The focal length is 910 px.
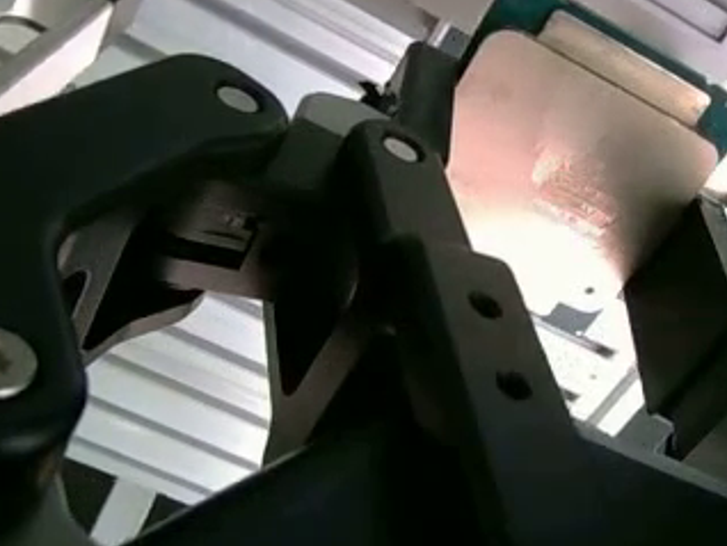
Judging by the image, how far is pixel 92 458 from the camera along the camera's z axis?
0.635 metres

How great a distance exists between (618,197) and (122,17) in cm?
33.1

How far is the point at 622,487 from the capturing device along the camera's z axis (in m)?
0.082

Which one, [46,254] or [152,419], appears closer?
[46,254]

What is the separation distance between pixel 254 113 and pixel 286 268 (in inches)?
0.74

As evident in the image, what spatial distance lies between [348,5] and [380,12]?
1.6 centimetres

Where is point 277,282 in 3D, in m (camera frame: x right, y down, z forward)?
(-0.010, 0.001, 0.112)

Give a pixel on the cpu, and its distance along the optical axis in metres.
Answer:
[577, 167], 0.138 metres

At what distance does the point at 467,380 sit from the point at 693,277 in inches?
2.82

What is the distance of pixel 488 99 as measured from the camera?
0.134m

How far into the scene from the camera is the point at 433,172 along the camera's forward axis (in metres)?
0.107

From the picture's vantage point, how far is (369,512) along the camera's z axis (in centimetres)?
7.2

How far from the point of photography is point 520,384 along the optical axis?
0.080m

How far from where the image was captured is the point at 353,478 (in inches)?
2.90

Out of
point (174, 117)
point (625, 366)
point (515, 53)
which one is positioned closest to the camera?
point (174, 117)

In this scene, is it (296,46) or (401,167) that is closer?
(401,167)

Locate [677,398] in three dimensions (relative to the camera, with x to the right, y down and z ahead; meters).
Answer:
(0.046, 0.018, 0.128)

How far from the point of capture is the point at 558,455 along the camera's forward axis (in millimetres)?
73
